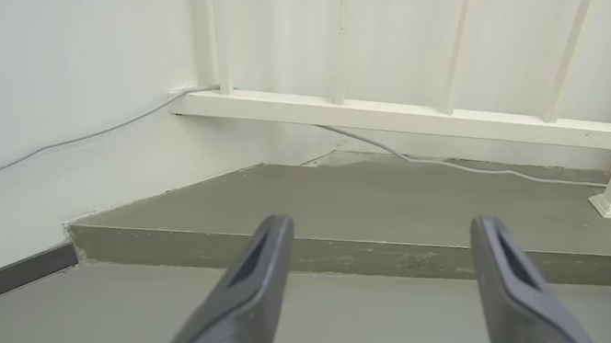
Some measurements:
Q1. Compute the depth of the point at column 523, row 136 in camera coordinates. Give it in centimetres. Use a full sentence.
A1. The point at column 523, row 136 sits 76.1 cm from the camera.

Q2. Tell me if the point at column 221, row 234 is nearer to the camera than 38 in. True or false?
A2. true

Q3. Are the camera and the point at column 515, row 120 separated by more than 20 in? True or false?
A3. true

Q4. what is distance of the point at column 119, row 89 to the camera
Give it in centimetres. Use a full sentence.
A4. The camera is separated from the point at column 119, row 89 by 72.1 cm.

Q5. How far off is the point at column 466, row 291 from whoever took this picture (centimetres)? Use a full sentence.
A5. The point at column 466, row 291 sits 74.1 cm from the camera.

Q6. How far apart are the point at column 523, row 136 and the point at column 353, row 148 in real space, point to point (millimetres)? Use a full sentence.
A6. The real-world distance between the point at column 523, row 136 and the point at column 353, row 148 is approximately 379 mm.

